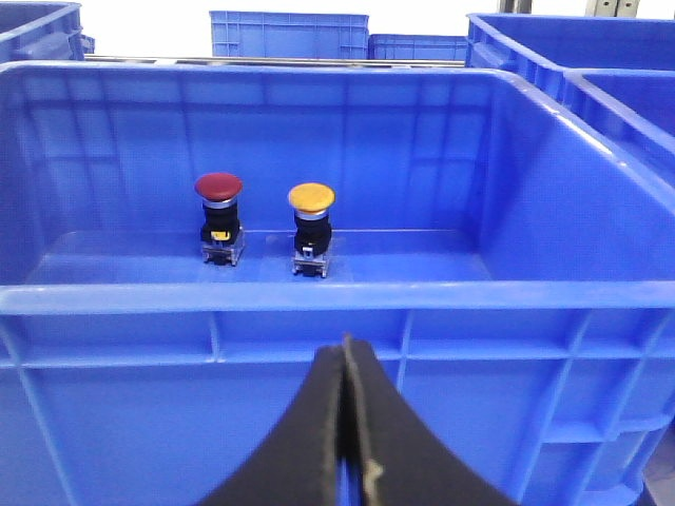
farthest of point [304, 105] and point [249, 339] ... point [304, 105]
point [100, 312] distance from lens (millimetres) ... 166
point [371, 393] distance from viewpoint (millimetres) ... 90
